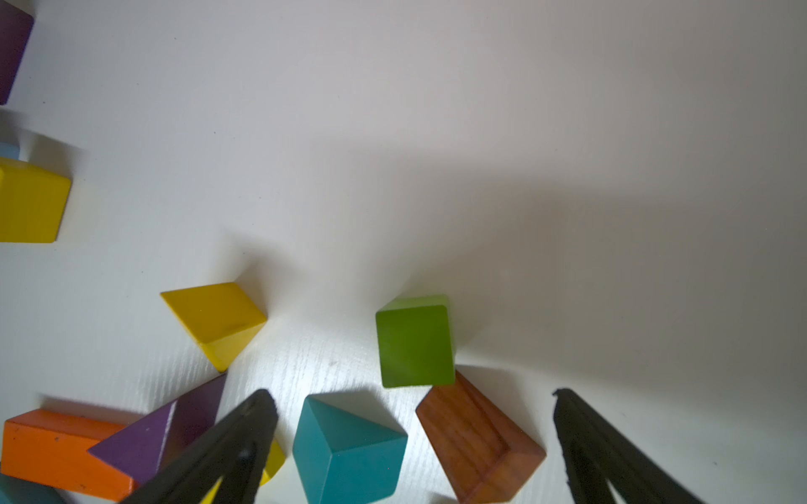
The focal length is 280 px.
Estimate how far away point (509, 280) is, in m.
0.141
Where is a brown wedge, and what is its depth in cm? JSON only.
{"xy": [480, 439], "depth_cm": 11.9}
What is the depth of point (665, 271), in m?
0.132
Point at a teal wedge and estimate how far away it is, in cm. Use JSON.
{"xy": [349, 450], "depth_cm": 12.4}
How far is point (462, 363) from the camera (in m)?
0.142
